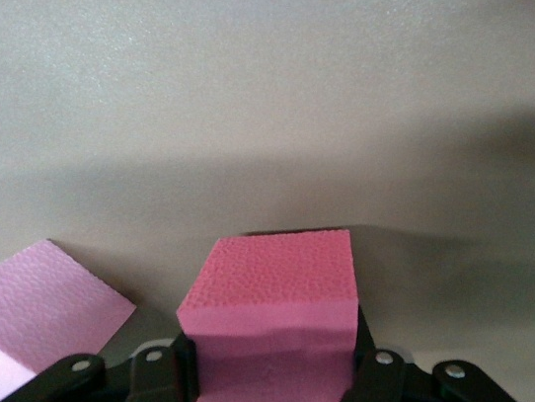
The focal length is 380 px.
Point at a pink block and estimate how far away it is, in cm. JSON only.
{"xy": [267, 311], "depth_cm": 12.1}
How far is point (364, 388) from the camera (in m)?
0.094
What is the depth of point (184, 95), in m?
0.169
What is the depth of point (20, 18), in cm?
16.5
